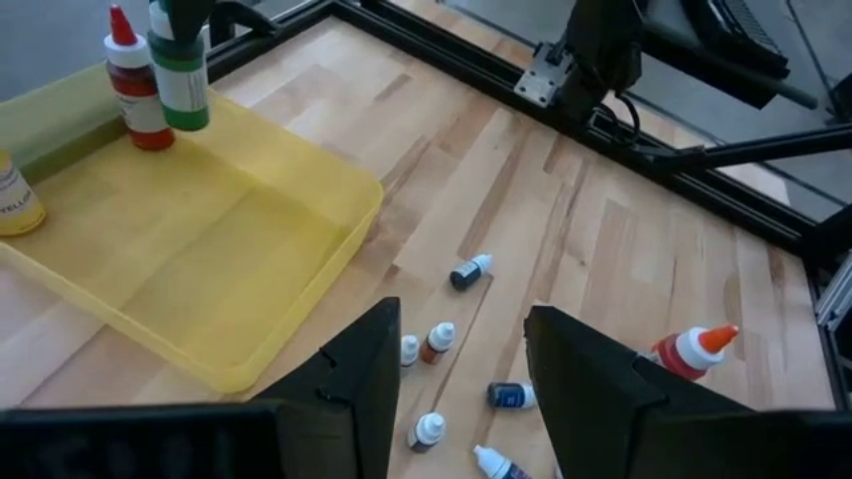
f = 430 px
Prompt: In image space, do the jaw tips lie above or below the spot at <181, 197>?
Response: Below

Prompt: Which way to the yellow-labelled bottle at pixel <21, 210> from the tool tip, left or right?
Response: Left

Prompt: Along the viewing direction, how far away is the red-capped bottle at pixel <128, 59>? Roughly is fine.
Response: 0.32 m

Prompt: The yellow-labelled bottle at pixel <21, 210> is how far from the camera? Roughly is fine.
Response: 0.30 m

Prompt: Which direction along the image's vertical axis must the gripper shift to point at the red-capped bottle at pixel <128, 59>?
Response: Up

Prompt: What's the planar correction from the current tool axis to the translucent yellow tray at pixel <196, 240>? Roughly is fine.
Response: Left: 0.20 m, down: 0.06 m

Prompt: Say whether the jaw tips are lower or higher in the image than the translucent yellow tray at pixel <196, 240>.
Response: Lower

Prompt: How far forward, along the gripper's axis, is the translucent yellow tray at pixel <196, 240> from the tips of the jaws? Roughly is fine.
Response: 0.23 m

